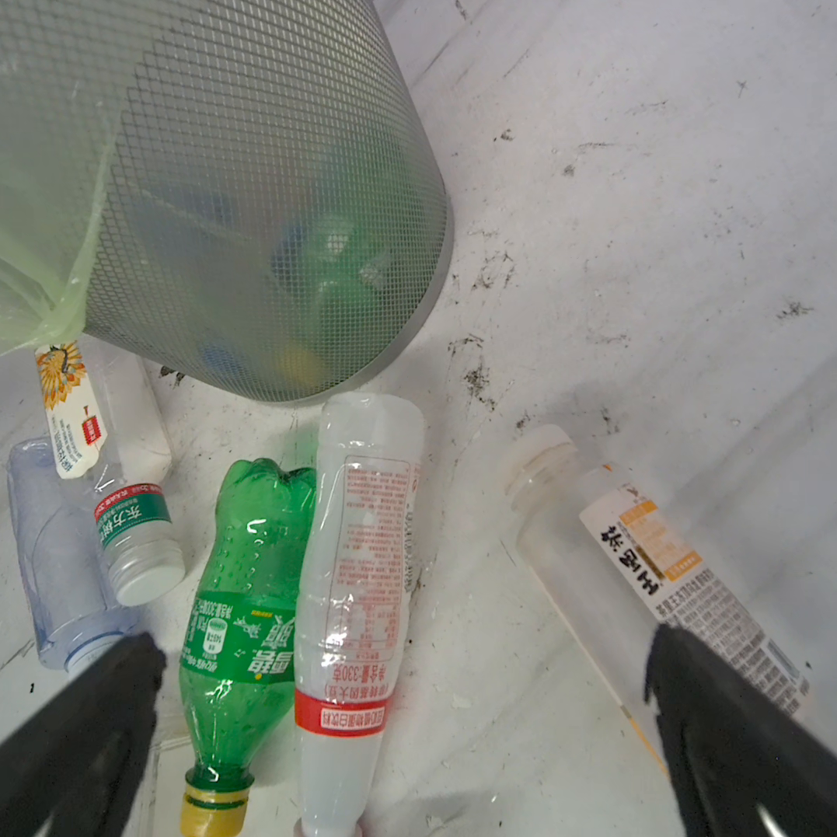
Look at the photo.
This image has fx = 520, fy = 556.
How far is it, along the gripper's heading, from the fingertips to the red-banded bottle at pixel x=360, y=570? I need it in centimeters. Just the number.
11.4
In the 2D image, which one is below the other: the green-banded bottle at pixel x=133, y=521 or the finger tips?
the finger tips
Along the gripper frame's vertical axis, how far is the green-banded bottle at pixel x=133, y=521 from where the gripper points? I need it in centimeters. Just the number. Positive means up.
-13.8
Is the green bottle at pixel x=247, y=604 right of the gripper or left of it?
left
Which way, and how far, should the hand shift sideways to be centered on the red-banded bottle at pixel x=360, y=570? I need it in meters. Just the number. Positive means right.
-0.019
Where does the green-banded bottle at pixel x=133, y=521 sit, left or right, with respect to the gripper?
left
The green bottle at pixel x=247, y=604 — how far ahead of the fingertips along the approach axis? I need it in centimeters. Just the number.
11.8
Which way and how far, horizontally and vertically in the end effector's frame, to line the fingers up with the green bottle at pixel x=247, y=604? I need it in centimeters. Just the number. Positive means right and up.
[-7.6, -12.7]
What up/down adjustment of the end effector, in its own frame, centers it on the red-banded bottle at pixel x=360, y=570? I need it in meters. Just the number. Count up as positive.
-0.099
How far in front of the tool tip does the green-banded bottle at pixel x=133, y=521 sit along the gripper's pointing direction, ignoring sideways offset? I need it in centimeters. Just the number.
18.5
